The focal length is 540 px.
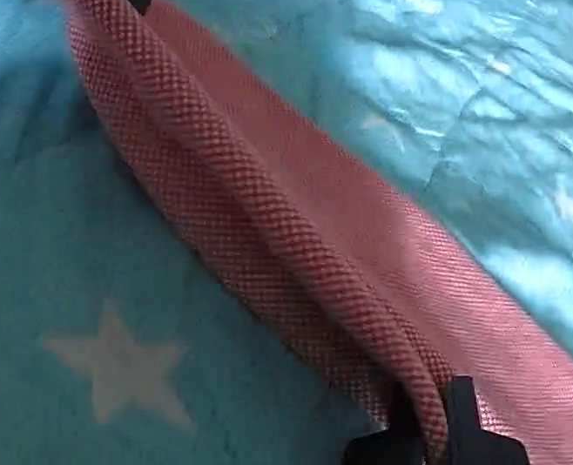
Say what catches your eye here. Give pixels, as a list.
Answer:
- blue blanket (520, 35)
- pink waffle-textured garment (293, 200)

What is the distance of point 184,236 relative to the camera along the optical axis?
11.7cm

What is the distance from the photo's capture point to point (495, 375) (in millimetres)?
139

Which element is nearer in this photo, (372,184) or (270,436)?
(270,436)

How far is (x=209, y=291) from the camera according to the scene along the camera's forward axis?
0.378 ft

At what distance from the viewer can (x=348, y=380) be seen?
11.4 centimetres

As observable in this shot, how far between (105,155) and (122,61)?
0.075ft

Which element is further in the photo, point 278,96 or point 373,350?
point 278,96

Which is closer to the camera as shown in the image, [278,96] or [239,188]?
[239,188]

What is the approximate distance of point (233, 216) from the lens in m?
0.115

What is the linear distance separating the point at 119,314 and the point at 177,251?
0.020 meters

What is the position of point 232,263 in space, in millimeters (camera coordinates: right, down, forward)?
(-12, 7, 116)

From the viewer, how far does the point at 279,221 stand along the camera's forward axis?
0.348 feet

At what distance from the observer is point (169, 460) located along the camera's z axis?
3.68 inches

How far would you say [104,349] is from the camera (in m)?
0.099

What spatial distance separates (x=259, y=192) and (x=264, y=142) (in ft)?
0.144

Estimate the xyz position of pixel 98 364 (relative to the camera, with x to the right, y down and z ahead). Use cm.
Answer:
(-3.7, 2.4, 9.7)

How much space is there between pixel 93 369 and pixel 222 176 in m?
0.045
